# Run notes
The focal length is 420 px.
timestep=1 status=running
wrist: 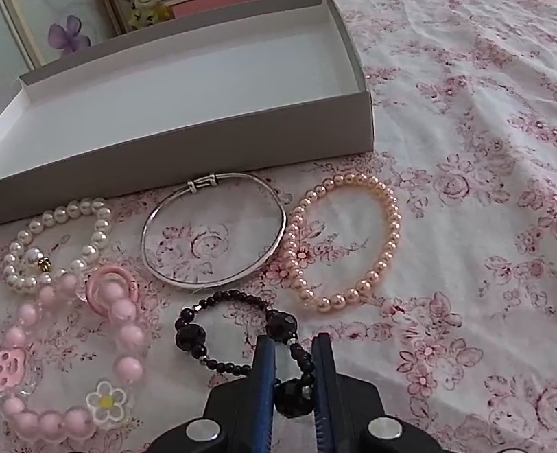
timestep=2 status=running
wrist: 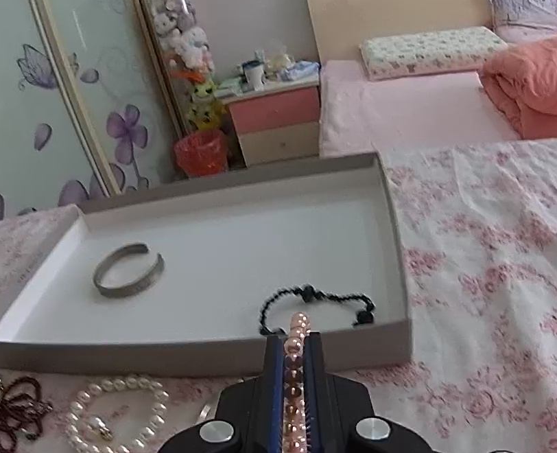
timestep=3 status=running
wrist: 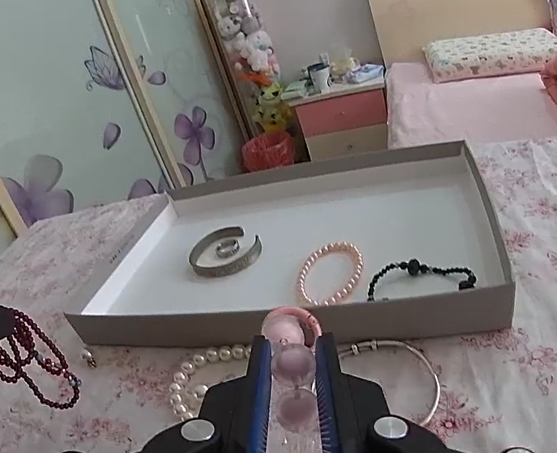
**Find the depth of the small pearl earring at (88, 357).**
Around 299 mm

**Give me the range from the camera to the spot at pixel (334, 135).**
Around 2037 mm

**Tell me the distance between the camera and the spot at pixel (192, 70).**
Around 2008 mm

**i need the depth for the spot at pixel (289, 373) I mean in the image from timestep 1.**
Around 132 mm

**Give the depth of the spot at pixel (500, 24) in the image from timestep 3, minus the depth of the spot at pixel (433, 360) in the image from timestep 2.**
1535 mm

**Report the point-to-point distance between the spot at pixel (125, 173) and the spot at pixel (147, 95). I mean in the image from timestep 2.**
Around 514 mm

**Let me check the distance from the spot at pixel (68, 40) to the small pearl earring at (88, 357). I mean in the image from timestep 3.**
Around 1364 mm

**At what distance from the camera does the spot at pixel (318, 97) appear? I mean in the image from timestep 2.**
Around 1910 mm

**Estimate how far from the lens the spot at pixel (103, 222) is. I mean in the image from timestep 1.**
Around 206 mm

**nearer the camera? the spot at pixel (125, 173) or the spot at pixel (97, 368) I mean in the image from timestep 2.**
The spot at pixel (97, 368)

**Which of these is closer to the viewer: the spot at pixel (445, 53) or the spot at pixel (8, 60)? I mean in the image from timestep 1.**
The spot at pixel (445, 53)

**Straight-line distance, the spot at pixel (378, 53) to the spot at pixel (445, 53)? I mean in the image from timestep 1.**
Around 50 mm

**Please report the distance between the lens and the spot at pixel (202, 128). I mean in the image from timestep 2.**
Around 2204 mm

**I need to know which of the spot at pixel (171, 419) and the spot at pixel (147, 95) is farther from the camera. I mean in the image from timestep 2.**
The spot at pixel (147, 95)

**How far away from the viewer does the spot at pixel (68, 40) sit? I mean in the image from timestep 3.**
Around 1263 mm

